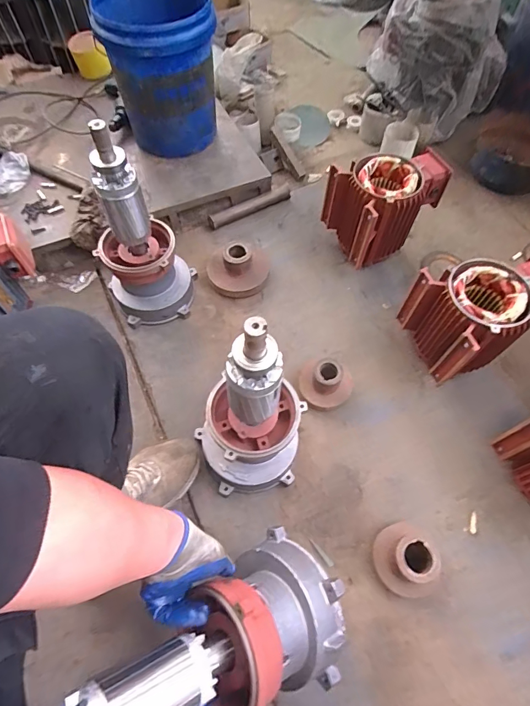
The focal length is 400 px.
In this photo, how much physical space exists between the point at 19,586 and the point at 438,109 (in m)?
1.545

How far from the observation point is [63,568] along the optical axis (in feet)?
1.015

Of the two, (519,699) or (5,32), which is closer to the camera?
(519,699)

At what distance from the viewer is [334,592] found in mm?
562

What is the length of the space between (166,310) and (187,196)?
1.247 ft

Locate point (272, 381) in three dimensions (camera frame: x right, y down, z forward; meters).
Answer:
(0.011, 0.039, 0.539)

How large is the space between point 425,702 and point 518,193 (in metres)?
1.317

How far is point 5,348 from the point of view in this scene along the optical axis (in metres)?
0.317

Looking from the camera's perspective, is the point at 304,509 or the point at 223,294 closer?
the point at 304,509

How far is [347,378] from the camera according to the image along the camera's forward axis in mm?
860

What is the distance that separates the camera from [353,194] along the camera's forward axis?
95.6cm

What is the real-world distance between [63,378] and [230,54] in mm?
1381

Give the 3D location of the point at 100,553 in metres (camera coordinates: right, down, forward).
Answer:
(-0.139, 0.169, 0.335)

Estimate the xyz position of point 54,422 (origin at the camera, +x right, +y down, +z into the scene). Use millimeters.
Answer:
(-171, 57, 322)

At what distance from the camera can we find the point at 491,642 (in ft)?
2.188

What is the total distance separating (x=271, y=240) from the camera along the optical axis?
1116 mm

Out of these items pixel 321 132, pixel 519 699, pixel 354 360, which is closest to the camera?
pixel 519 699

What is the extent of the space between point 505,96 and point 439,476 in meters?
1.376

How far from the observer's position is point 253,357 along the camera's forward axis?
50.1 cm

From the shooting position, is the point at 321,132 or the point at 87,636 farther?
the point at 321,132

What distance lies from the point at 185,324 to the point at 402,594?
71.0 centimetres

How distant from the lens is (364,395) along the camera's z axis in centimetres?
87.9

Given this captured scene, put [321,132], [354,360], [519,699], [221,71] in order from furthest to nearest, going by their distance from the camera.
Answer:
[321,132] > [221,71] > [354,360] > [519,699]
